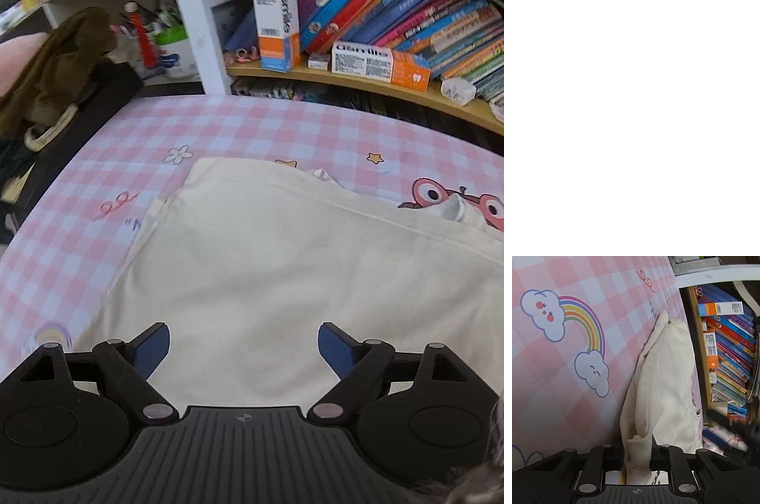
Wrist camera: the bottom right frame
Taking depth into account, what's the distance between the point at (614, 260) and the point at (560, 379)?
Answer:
15.5 centimetres
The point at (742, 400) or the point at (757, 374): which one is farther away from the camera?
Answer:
the point at (742, 400)
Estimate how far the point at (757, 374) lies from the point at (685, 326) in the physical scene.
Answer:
41.9 centimetres
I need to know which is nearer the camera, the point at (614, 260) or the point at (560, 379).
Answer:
the point at (560, 379)
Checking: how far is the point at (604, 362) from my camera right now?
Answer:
14.6 centimetres
